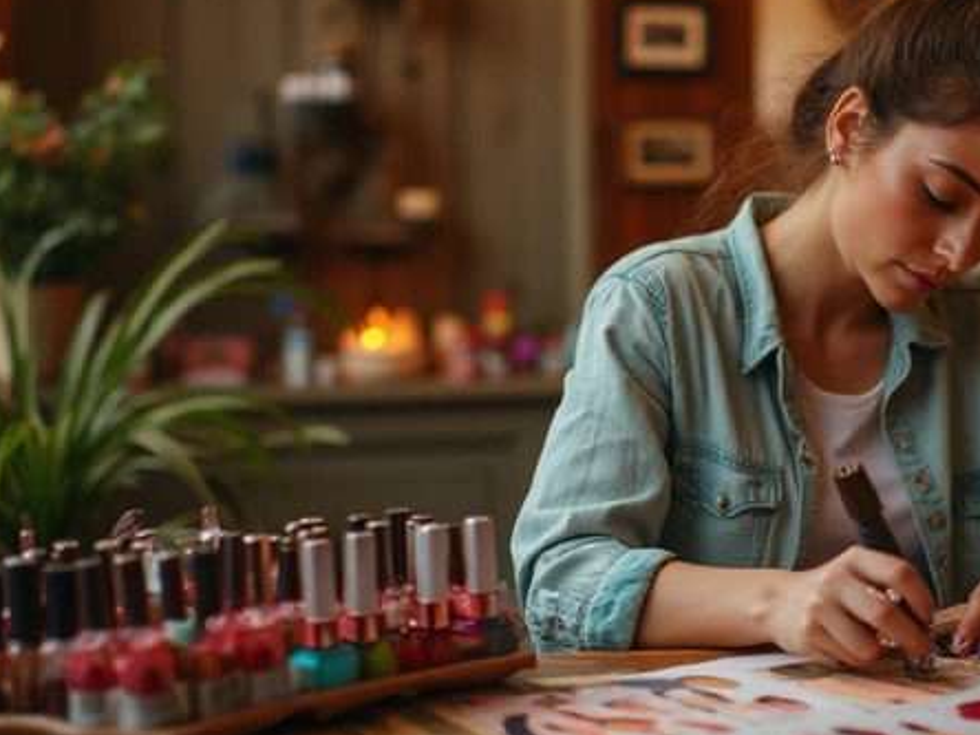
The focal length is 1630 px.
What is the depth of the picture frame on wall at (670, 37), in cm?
487.1
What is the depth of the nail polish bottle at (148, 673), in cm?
102.9
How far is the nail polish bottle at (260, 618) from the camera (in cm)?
109.3
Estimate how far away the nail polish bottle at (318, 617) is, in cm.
113.2
